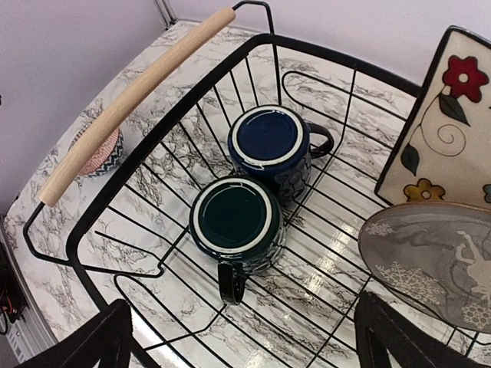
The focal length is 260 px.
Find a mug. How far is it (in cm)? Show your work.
Location: (235, 218)
Endpoints: (205, 252), (281, 216)
Size in the image = √((281 - 205)² + (252 - 216)²) = 84 px
Physical size ≈ 7.2 cm
Depth = focal length · physical size / size in the image = 260 · 7.2 / 84 = 22.3 cm
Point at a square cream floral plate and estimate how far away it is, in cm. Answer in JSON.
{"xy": [439, 160], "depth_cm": 20.4}
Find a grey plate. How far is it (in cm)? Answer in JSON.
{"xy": [428, 249], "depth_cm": 17.4}
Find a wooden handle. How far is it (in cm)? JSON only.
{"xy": [111, 118], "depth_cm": 19.0}
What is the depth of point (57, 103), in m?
0.533
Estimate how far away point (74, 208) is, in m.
0.414
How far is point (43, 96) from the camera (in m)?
0.492
